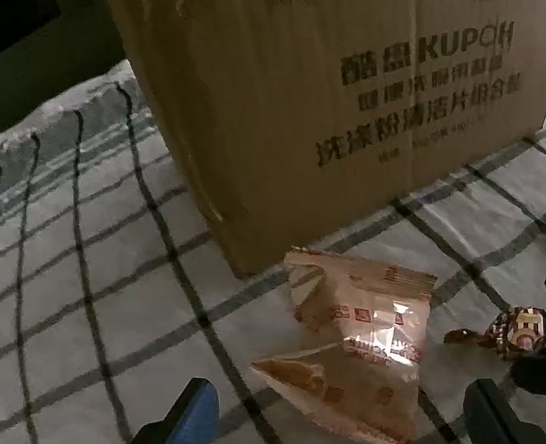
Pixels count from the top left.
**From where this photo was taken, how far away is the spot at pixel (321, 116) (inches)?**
6.0 in.

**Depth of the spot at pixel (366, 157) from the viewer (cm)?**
17.8 cm.

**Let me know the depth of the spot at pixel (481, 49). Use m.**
0.161 m.

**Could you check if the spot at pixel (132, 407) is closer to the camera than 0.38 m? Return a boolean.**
True

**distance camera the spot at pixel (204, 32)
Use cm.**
11.3 cm.

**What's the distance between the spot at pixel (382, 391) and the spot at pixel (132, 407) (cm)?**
11.6 cm.

